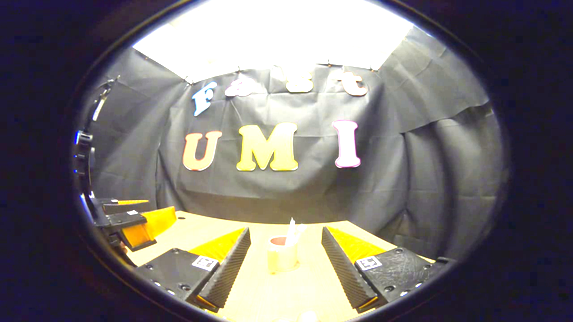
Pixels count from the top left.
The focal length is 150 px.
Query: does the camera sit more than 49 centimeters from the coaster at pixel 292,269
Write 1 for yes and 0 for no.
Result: 0
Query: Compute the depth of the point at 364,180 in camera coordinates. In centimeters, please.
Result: 73.3 centimeters.
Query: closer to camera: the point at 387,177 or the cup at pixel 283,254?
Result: That's the cup at pixel 283,254.
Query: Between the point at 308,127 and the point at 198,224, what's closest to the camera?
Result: Should be the point at 198,224.
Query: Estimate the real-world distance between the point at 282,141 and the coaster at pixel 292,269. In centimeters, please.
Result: Just about 69.8 centimeters.
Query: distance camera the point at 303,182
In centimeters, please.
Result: Roughly 74.2 centimeters.
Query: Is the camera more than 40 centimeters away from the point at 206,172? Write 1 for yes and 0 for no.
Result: 1
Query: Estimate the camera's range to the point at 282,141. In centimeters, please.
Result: Looks like 80.2 centimeters.
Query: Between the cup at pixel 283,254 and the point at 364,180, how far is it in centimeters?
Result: Estimated: 64.5 centimeters.
